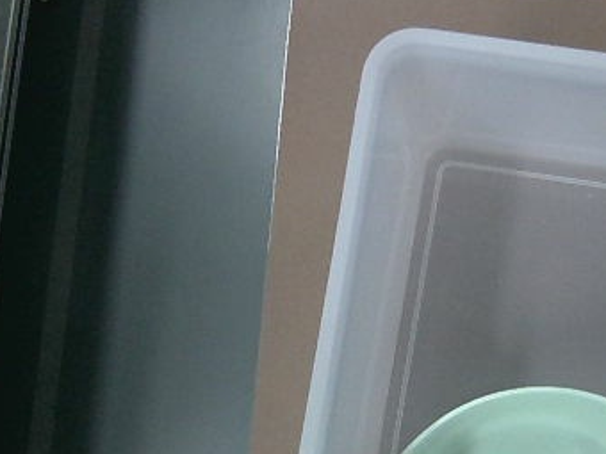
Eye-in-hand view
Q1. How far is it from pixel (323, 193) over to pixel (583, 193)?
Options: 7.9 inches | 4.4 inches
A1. 4.4 inches

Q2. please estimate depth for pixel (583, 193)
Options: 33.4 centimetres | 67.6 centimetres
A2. 33.4 centimetres

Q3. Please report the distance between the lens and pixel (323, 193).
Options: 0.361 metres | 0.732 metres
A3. 0.361 metres

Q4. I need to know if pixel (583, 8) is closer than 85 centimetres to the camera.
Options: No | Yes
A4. Yes

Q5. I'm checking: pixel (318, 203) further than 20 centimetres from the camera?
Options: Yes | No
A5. Yes

